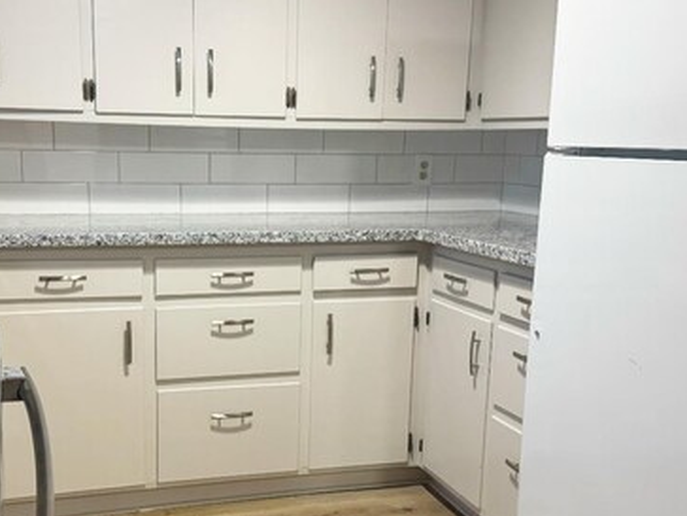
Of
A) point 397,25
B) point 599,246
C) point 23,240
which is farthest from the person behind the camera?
point 397,25

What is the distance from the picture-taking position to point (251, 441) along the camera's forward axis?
2877mm

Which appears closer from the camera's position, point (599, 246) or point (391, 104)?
point (599, 246)

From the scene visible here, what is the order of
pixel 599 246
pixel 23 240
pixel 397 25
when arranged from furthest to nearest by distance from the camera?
pixel 397 25, pixel 23 240, pixel 599 246

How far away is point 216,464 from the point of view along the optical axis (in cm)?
284

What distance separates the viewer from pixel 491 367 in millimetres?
2605

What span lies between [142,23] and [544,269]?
5.23 feet

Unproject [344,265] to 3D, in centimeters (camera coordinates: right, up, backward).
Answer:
(0, -3, -289)

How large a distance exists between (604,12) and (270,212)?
179 cm

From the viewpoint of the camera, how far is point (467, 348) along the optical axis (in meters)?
2.73

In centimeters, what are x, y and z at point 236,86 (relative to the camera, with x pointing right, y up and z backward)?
(-36, 57, -295)

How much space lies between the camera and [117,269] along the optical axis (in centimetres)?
263

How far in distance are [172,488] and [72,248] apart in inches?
34.7

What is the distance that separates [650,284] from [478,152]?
2052mm

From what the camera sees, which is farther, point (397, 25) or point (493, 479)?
point (397, 25)

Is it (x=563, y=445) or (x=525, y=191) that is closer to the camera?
(x=563, y=445)

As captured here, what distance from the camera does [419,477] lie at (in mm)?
3181

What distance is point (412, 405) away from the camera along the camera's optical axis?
306 cm

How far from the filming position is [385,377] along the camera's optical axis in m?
3.01

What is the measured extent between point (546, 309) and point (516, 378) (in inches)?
23.8

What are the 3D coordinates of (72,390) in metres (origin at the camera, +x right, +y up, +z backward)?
(-0.84, -0.41, -2.64)

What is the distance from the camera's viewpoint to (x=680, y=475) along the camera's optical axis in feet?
5.07

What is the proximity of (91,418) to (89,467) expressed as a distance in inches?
6.5
